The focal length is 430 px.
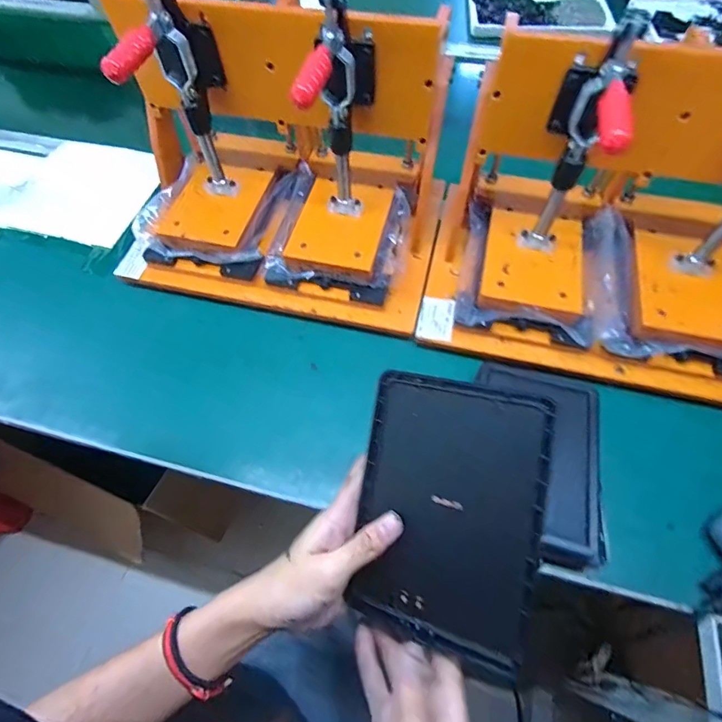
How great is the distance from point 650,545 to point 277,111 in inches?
23.55

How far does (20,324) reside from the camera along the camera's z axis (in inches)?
20.37

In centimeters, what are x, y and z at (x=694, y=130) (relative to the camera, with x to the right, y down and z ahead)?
(29.7, -20.7, 36.5)

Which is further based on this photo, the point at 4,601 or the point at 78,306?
the point at 4,601

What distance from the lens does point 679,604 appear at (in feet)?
1.207

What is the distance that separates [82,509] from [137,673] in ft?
3.687

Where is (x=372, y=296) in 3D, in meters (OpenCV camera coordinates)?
(0.014, -0.077, 0.485)

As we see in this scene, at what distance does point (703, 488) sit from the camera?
15.83 inches

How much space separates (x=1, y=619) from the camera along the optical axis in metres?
1.112

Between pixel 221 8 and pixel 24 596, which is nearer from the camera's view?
pixel 221 8

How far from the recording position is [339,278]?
1.588ft

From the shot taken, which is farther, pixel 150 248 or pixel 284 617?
pixel 150 248

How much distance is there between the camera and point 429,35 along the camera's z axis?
13.94 inches

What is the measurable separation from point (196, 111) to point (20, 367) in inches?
13.79

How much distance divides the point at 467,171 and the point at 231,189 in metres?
0.287

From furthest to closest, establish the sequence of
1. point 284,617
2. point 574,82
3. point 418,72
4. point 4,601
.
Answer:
1. point 4,601
2. point 418,72
3. point 574,82
4. point 284,617

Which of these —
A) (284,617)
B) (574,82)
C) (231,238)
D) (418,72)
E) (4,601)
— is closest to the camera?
(284,617)

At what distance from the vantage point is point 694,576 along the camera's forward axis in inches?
14.68

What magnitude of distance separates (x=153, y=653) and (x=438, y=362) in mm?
344

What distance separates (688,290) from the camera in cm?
43.4

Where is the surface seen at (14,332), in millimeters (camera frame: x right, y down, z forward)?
(-414, -37, 510)

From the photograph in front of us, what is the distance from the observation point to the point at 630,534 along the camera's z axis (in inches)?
15.36

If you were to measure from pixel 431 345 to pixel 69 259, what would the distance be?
1.623ft
